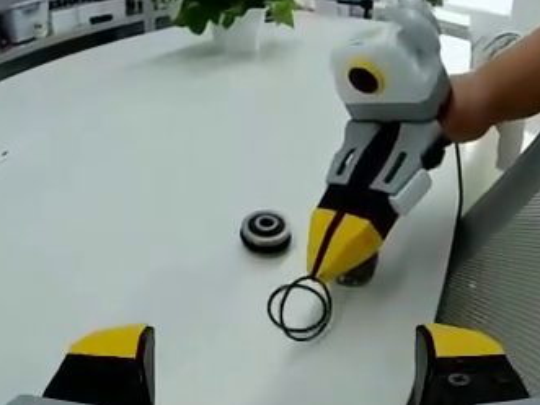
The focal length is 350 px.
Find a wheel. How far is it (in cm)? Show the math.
Position in the image: (265, 234)
Edge pixels: (240, 232), (291, 232)
Apparent size = 291 − 240 = 51 px
True size ≈ 4.2 cm
Depth = focal length × true size ÷ apparent size = 350 × 4.2 ÷ 51 = 28.8 cm
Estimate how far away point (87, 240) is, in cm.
27.7
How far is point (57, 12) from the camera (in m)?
1.73
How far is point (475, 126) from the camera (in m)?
0.26
